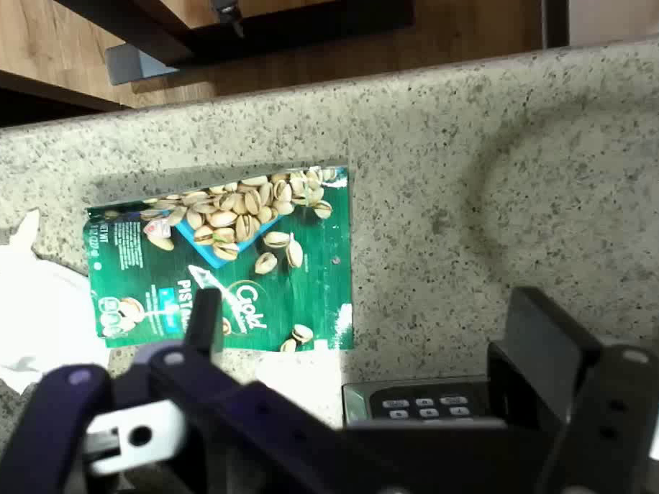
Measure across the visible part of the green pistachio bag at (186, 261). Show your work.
True span ≈ 19.5 cm
Edges: (87, 264), (349, 257)
Span in the image = sqrt((349 - 87)^2 + (264 - 257)^2) = 262 px
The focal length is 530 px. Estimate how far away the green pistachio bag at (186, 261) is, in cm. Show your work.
Distance from the camera = focal length * true span / span in the image = 530 * 19.5 / 262 = 39.4 cm
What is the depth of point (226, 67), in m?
1.17
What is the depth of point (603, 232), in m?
0.39
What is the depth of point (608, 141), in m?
0.38
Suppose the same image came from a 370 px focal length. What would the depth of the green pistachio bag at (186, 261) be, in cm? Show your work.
Distance from the camera = focal length * true span / span in the image = 370 * 19.5 / 262 = 27.5 cm
